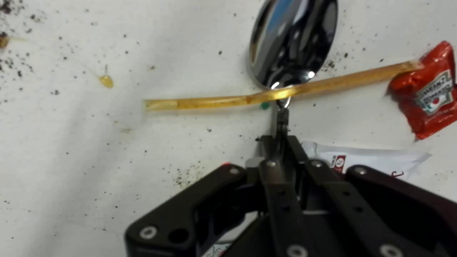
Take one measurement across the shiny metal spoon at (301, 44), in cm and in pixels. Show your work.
Physical size ≈ 4.3 cm
Edges: (249, 44), (331, 44)
Size in the image = 331 - 249 = 82 px
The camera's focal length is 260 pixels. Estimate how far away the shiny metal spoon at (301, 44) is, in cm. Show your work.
Depth = focal length · physical size / size in the image = 260 · 4.3 / 82 = 13.6 cm
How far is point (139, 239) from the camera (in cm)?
8.0
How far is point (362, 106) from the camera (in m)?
0.17
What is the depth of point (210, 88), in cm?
14.5
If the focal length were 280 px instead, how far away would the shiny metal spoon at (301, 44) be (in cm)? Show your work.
Depth = focal length · physical size / size in the image = 280 · 4.3 / 82 = 14.7 cm
